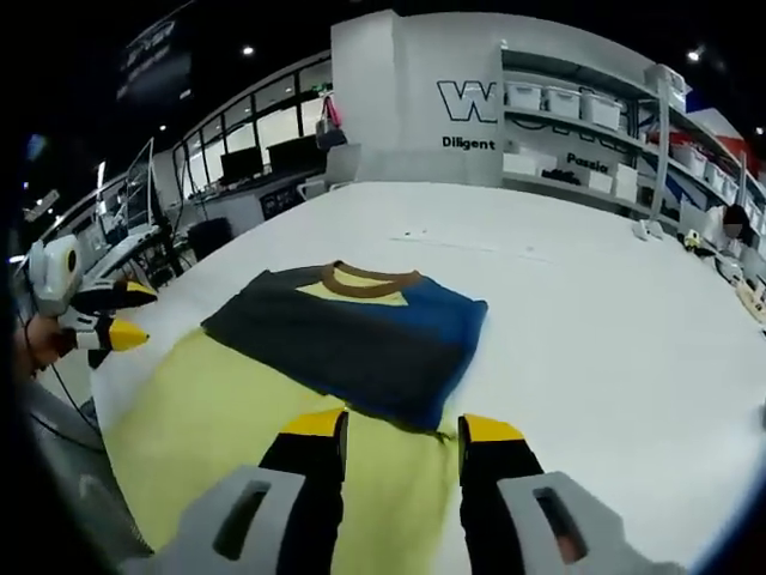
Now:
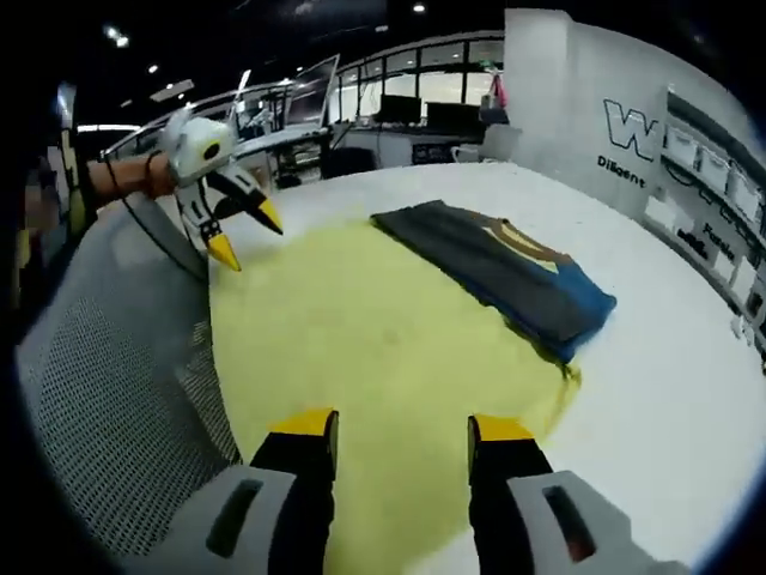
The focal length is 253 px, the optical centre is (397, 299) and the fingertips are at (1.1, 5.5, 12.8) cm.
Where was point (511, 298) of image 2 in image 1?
[351, 376]
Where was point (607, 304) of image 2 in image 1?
[476, 315]
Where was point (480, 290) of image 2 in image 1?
[317, 379]
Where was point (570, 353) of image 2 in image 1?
[438, 414]
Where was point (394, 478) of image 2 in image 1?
out of view
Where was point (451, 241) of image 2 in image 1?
[282, 325]
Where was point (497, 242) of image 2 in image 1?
[328, 302]
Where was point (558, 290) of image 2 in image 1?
[409, 332]
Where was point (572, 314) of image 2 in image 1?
[432, 358]
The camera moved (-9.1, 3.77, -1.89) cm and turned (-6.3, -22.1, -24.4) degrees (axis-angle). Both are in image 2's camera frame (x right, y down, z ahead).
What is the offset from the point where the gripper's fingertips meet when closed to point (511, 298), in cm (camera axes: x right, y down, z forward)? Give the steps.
Match in image 1: (351, 376)
Lens distortion: too large to triangulate
Depth ≈ 23.4 cm
Right of the camera ≈ 11.3 cm
Down from the camera ≈ -0.1 cm
From the fingertips = (right, down, depth) - fingertips = (11.3, -0.1, 23.4) - (1.1, 5.5, 12.8) = (10.2, -5.6, 10.6) cm
Would closing now pinch that exact spot? no
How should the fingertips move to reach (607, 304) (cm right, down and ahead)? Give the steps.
Match in image 1: (476, 315)
Lens distortion: large, but it mostly cancels out here
Corrected for the turn = (476, 315) rotated by (6.3, 22.1, 24.4) degrees = (588, 350)
Disparity in y = 350 - 304 = 46 px
Pixels from centre = 350 - 299 = 51 px
Depth = (focal length · move down - pixels from centre · move ahead) / disparity = (253 · 3.77 - 51 · (-1.89)) / 46 = (953.81 - (-96.39)) / 46 = 1050.2 / 46 = 22.8 cm
Right of the camera ≈ 25.3 cm
Down from the camera ≈ 0.7 cm
From the fingertips = (right, down, depth) - fingertips = (25.3, 0.7, 22.8) - (1.1, 5.5, 12.8) = (24.2, -4.8, 10.0) cm
Would closing now pinch that exact spot? no
